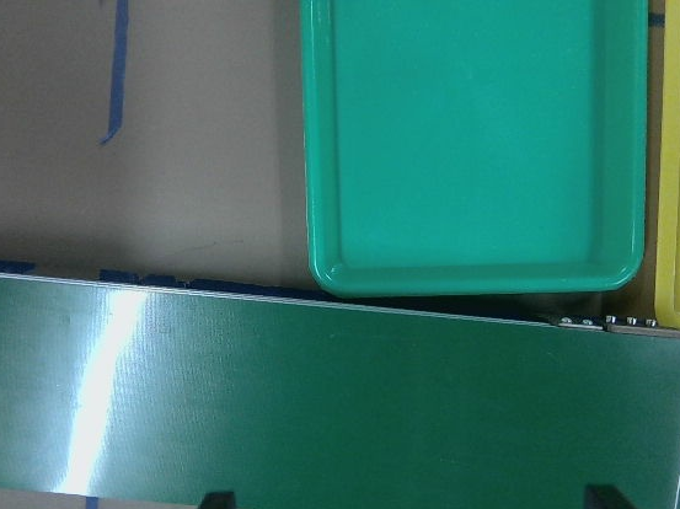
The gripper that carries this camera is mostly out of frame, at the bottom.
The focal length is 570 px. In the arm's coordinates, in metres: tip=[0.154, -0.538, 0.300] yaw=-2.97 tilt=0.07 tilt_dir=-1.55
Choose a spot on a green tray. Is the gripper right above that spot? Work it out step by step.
Green tray: pixel (475, 126)
Spot straight below the gripper: (379, 365)
Error right in the picture: about 0.080 m
Error up in the picture: about 0.175 m
Picture right, in the arm's axes = (cos(yaw), sin(yaw)) = (cos(-2.97), sin(-2.97)) = (-0.985, -0.171)
Picture up, in the arm's axes = (-sin(yaw), cos(yaw)) = (0.171, -0.985)
Move = error right * picture right + error up * picture up = 0.080 * (-0.985, -0.171) + 0.175 * (0.171, -0.985) = (-0.049, -0.186) m
Target = tip + move = (0.154, -0.538) + (-0.049, -0.186) = (0.105, -0.724) m
Distance to move = sqrt((-0.049)^2 + (-0.186)^2) = 0.192 m
Lined up (within 0.02 m)? 0.192 >= 0.02, so no
